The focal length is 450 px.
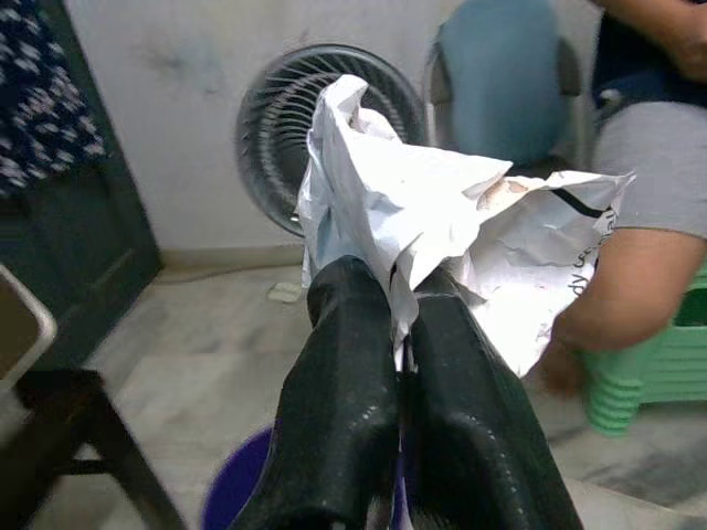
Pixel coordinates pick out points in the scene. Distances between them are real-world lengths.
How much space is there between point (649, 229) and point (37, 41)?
1326 mm

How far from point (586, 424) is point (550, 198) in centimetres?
104.9

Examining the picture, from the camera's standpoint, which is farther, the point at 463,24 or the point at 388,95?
the point at 463,24

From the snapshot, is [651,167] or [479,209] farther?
[651,167]

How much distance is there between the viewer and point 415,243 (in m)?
0.07

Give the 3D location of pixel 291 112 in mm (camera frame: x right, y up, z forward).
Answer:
(-80, 194, 588)

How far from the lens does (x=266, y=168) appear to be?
61.6 cm

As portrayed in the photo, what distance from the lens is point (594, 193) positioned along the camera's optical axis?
3.57 inches

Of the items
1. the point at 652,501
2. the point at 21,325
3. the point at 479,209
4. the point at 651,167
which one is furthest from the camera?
the point at 652,501

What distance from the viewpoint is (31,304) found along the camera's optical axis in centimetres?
56.0

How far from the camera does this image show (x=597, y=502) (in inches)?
33.07

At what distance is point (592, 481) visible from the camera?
868mm

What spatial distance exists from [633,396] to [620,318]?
1.219 ft

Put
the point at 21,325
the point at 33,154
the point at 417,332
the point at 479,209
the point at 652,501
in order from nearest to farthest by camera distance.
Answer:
the point at 417,332 → the point at 479,209 → the point at 21,325 → the point at 652,501 → the point at 33,154

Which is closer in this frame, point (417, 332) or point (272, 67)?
point (417, 332)

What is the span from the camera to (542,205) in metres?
0.10

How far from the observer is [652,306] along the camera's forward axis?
607 mm

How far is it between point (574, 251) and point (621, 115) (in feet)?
2.53

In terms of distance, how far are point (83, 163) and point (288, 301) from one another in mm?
681

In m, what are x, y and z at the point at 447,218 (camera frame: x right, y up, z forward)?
(0.016, 0.007, 0.077)

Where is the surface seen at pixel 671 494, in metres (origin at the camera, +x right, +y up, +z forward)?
(0.596, -0.436, 0.843)

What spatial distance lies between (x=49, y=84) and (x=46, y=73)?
2.5 cm

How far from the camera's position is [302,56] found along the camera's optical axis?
56.3 centimetres
